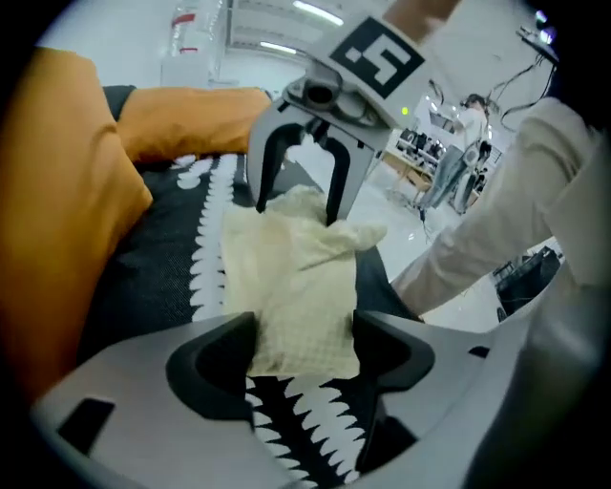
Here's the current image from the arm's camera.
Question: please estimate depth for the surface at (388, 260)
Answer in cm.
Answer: 93.3

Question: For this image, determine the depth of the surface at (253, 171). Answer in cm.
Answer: 13.2

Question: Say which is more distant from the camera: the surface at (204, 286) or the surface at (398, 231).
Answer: surface at (398, 231)

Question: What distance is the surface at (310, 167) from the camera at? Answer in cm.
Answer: 158.8

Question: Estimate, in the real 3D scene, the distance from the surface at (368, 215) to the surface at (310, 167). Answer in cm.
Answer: 89.3

